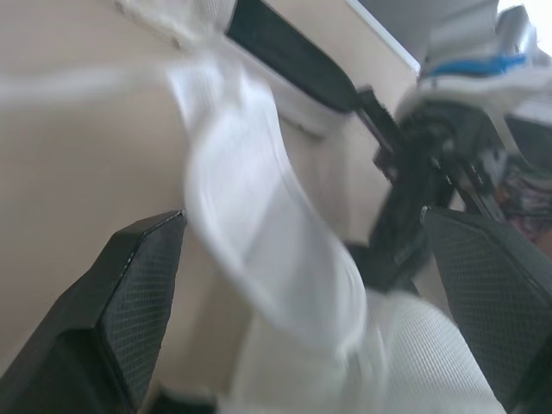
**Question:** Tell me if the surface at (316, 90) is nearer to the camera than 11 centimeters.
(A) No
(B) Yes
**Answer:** A

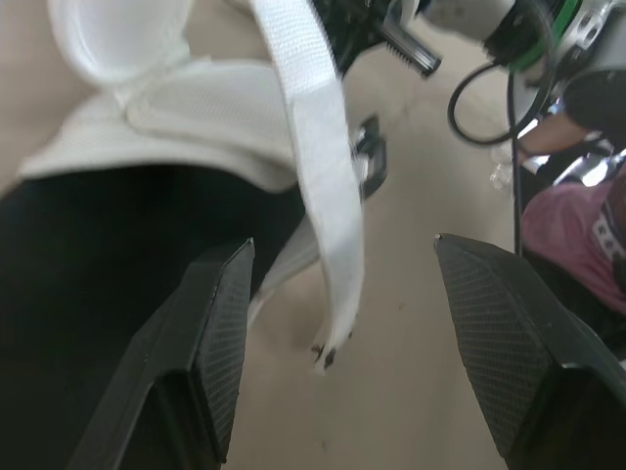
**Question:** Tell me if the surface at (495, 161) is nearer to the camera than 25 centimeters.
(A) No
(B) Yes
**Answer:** A

